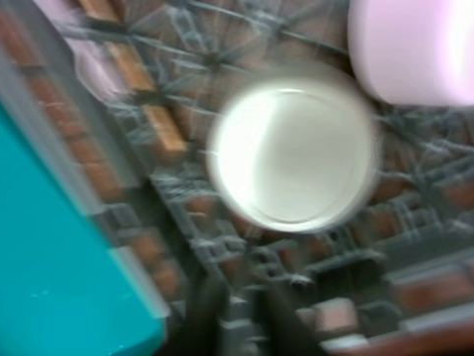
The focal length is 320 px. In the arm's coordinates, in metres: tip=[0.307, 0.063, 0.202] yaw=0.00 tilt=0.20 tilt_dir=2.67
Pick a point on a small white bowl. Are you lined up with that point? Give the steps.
Small white bowl: at (293, 139)
Spot straight below the gripper: (273, 176)
Error right in the picture ≈ 0.010 m
Error up in the picture ≈ 0.023 m
Picture right, in the arm's axes = (cos(yaw), sin(yaw)) = (cos(0.00), sin(0.00)) = (1.000, 0.000)
Picture up, in the arm's axes = (-sin(yaw), cos(yaw)) = (0.000, 1.000)
Move = error right * picture right + error up * picture up = 0.010 * (1.000, 0.000) + 0.023 * (0.000, 1.000) = (0.010, 0.023) m
Target = tip + move = (0.307, 0.063) + (0.010, 0.023) = (0.317, 0.086) m
Distance to move = sqrt(0.010^2 + 0.023^2) = 0.025 m
Lined up (within 0.02 m)? 0.025 >= 0.02, so no
